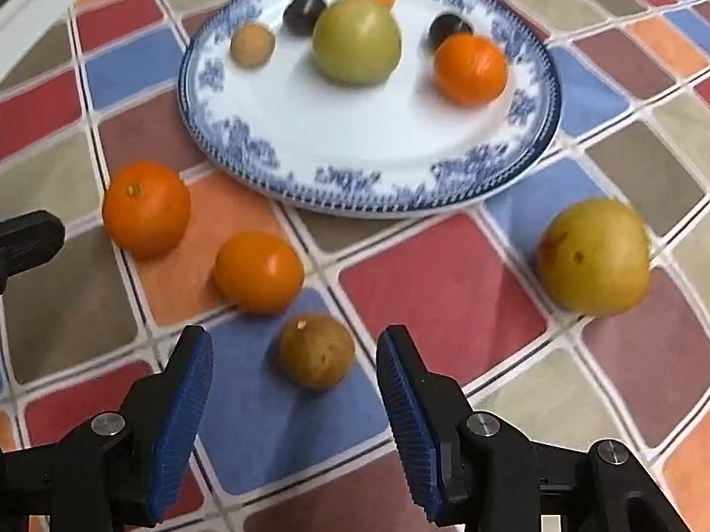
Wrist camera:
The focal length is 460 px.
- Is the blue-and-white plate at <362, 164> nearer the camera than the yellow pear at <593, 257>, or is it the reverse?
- The yellow pear
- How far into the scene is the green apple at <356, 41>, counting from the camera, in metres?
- 0.217 m
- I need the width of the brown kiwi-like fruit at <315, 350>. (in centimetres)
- 2.8 cm
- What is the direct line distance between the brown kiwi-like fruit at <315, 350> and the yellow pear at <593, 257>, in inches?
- 4.1 in
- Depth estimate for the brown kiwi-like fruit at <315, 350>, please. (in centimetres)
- 14.9 cm
